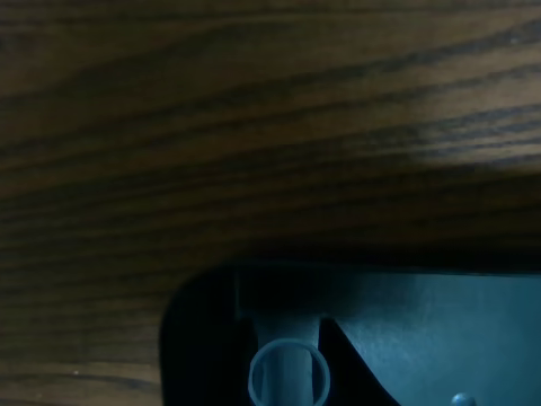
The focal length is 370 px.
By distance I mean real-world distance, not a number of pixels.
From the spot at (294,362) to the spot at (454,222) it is 3 in.
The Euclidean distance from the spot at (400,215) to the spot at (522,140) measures 2 in.
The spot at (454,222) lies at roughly 5 in from the camera.
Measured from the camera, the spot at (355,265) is 5 in away.
